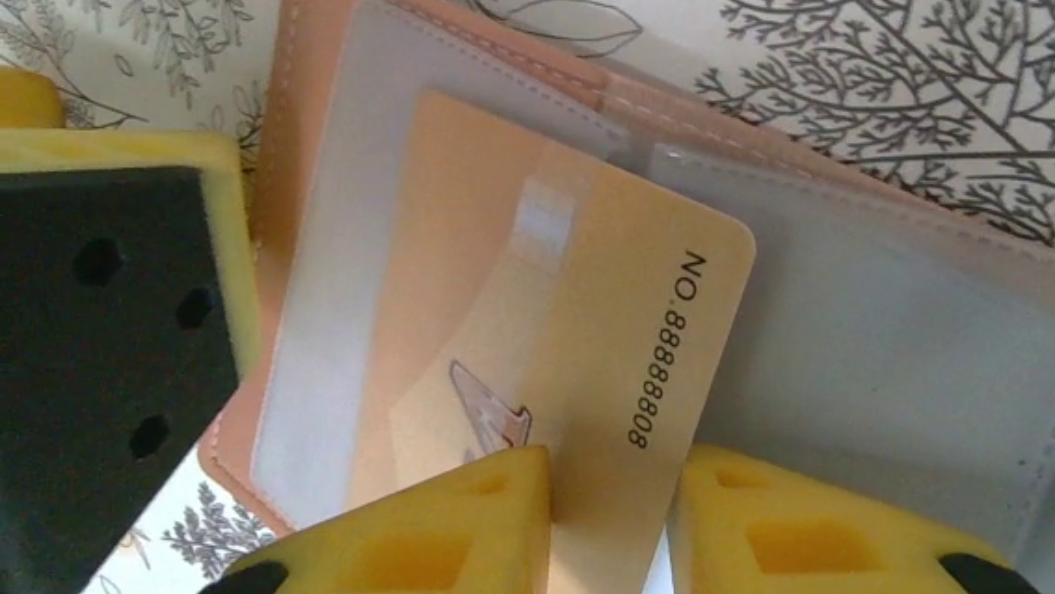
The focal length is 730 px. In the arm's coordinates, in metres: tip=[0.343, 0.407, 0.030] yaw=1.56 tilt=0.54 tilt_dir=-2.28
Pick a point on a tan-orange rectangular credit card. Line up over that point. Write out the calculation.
Tan-orange rectangular credit card: pixel (560, 295)
Spot straight below the gripper: (610, 479)
Error right in the image ≈ -0.006 m
Error up in the image ≈ 0.024 m
Image right, in the arm's axes = (cos(yaw), sin(yaw)) = (cos(1.56), sin(1.56)) = (0.011, 1.000)
Image up, in the arm's axes = (-sin(yaw), cos(yaw)) = (-1.000, 0.011)
Move = error right × image right + error up × image up = -0.006 × (0.011, 1.000) + 0.024 × (-1.000, 0.011) = (-0.024, -0.006) m
Target = tip + move = (0.343, 0.407) + (-0.024, -0.006) = (0.319, 0.401) m
Length of the move = √((-0.024)² + (-0.006)²) = 0.025 m
Lined up before the move (within 0.02 m)? 0.025 ≥ 0.02, so no
